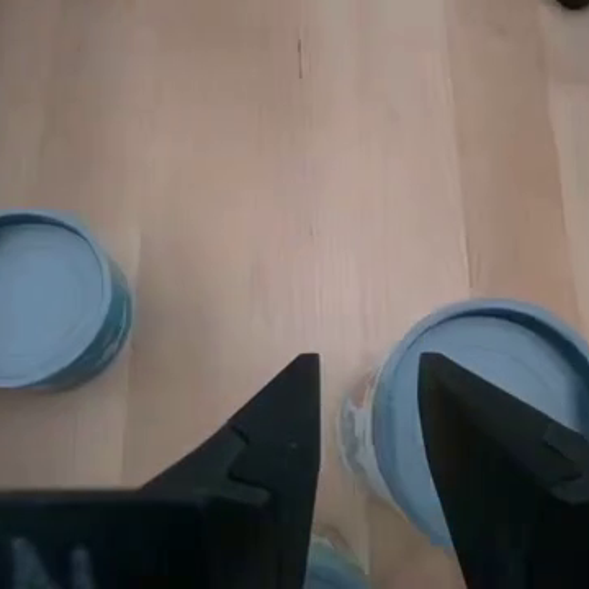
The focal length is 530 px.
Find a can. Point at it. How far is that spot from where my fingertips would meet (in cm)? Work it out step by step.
Where the fingertips would meet: at (375, 385), depth ≈ 10.9 cm
Can: at (22, 301), depth ≈ 18.7 cm
Forward = object depth − fingertip depth = 18.7 − 10.9 = 7.8 cm
Right of the fingertips ≈ -11.8 cm
Down from the fingertips ≈ -1.6 cm
Straight-line distance = √(forward² + right² + down²) = √(7.8² + (-11.8)² + (-1.6)²) = 14.2 cm
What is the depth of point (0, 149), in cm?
23.0
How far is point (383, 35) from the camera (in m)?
0.264
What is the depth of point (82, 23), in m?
0.251
